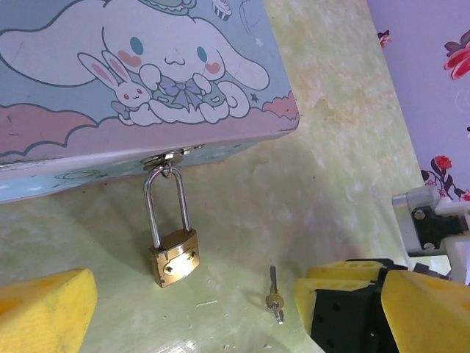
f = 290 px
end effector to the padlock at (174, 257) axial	5.4 centimeters
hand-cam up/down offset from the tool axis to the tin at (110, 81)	5.0 centimeters up
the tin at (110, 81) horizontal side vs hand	left
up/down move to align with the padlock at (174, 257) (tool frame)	5.1 centimeters down
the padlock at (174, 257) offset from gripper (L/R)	3.7 centimeters to the left
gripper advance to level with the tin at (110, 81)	4.5 centimeters
